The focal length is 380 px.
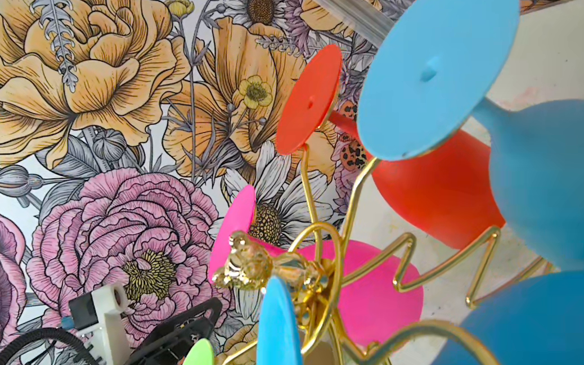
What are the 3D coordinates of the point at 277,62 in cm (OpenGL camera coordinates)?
(-2.7, 21.4, -72.9)

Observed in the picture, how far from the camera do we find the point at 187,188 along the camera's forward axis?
702mm

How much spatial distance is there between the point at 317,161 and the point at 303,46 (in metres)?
0.215

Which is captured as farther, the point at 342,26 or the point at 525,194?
the point at 342,26

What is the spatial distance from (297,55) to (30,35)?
17.17 inches

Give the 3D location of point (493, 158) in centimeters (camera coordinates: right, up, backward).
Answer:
(9.6, 1.0, -17.8)

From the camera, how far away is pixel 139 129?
2.170 feet

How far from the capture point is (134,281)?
69.2 cm

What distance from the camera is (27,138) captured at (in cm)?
60.9

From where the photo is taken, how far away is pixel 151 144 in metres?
0.671

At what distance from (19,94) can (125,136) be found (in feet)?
0.514

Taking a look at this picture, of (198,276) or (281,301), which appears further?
(198,276)

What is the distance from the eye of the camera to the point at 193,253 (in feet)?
2.367

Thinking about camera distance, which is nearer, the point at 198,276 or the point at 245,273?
the point at 245,273

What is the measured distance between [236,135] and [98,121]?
9.05 inches

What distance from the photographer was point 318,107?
0.231 m

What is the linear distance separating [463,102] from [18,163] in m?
0.690

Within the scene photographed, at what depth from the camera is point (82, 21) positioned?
2.011ft

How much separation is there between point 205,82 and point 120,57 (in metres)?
0.141

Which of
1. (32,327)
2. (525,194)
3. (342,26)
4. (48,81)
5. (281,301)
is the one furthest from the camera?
(342,26)

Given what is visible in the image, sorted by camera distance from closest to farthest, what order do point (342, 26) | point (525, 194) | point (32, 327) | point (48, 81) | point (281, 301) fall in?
point (281, 301), point (525, 194), point (48, 81), point (32, 327), point (342, 26)

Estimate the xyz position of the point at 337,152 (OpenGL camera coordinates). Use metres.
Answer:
(0.096, 0.057, -0.796)

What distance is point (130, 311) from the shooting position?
69.6cm
